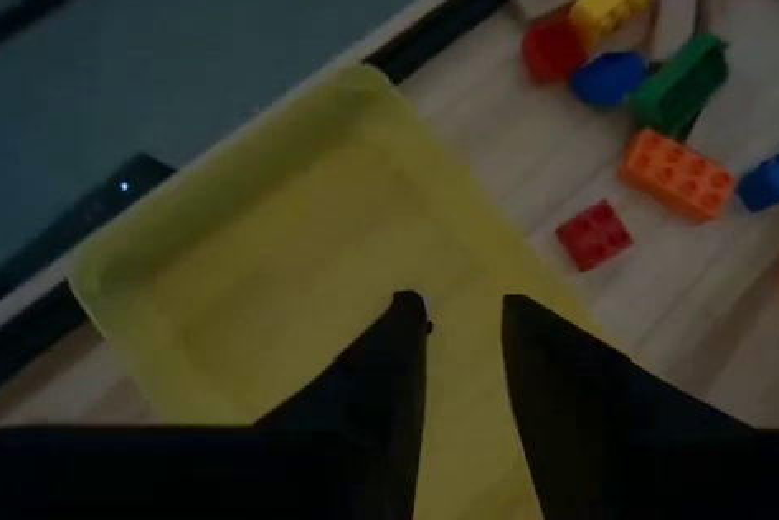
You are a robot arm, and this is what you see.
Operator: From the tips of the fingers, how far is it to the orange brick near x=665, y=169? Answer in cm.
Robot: 27
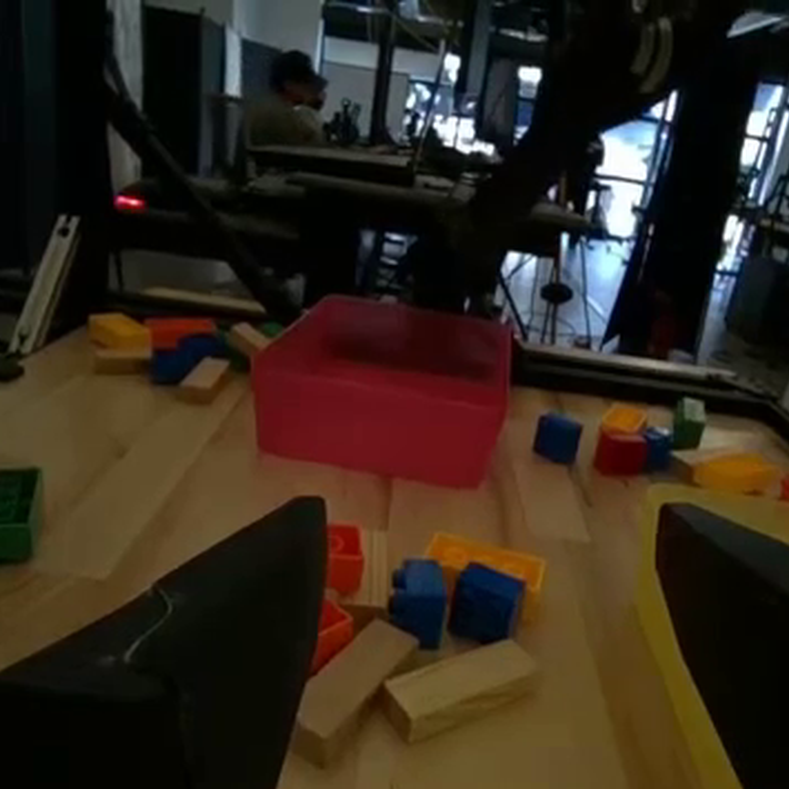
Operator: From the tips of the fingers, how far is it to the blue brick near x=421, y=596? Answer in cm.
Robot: 25
